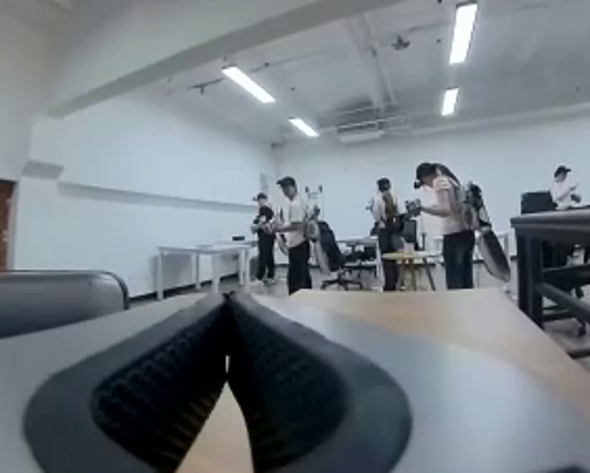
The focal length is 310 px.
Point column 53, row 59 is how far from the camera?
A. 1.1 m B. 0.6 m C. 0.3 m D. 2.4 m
D.
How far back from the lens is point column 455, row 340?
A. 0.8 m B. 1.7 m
A.
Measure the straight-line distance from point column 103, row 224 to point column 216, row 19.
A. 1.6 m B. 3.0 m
B.
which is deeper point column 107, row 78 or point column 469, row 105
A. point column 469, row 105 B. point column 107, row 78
A.
